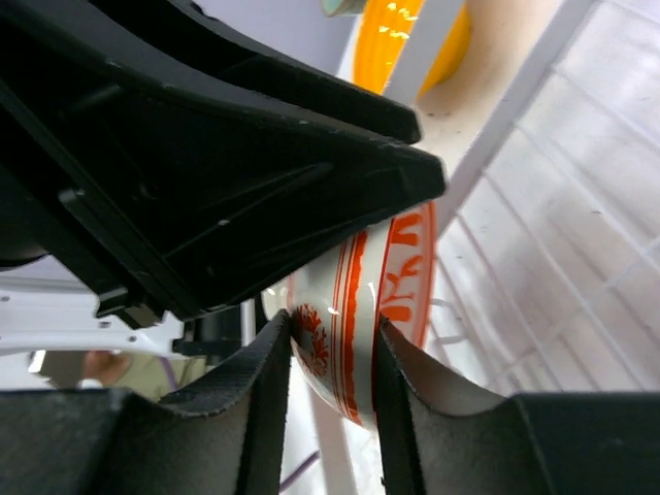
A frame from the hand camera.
1. How much distance separates the camera from the yellow bowl at x=377, y=44 in cm? No need to be exact.
31
2. Camera distance of pixel x=439, y=329 in cm? No need to be exact.
28
3. Work out how far pixel x=609, y=340 is from the camera's viewpoint. Give it in cm. No need to be exact.
17
4. For this image, determine the depth of pixel x=338, y=113. Give it in cm. No need to be exact.
13
